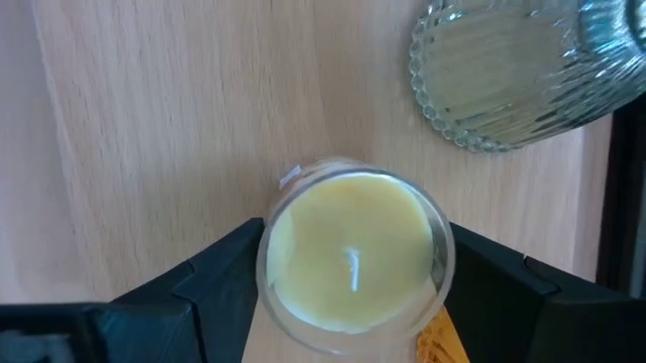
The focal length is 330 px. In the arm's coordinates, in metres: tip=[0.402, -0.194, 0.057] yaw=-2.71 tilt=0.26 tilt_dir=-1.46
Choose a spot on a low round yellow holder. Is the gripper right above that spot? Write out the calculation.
Low round yellow holder: at (352, 256)
Going straight down, the gripper lands at: (353, 234)
Offset right in the picture: about -0.004 m
Offset up in the picture: about -0.001 m
Picture right, in the arm's axes = (cos(yaw), sin(yaw)) = (cos(-2.71), sin(-2.71)) = (-0.908, -0.418)
Picture up, in the arm's axes = (-sin(yaw), cos(yaw)) = (0.418, -0.908)
Move = offset right * picture right + offset up * picture up = -0.004 * (-0.908, -0.418) + (-0.001) * (0.418, -0.908) = (0.003, 0.003) m
Goal = tip + move = (0.402, -0.194) + (0.003, 0.003) = (0.405, -0.191) m
Length of the move = sqrt(0.003^2 + 0.003^2) = 0.004 m
Lined up (within 0.02 m)? 0.004 < 0.02, so yes
